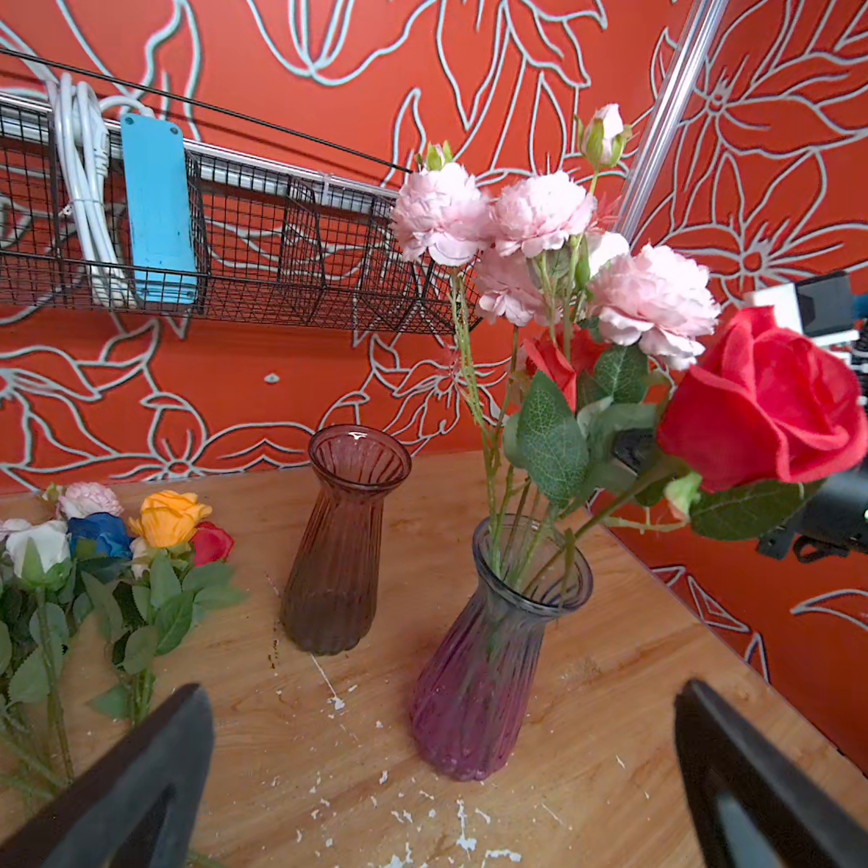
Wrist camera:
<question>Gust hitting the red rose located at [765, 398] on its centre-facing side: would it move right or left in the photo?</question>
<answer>right</answer>
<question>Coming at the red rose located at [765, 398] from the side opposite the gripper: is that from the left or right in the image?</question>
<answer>right</answer>
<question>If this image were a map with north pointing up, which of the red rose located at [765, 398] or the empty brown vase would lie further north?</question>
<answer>the red rose</answer>
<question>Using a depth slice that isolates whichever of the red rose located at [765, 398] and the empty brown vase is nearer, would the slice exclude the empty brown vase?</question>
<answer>yes</answer>
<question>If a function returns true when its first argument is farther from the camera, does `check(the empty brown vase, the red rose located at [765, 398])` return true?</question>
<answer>yes</answer>
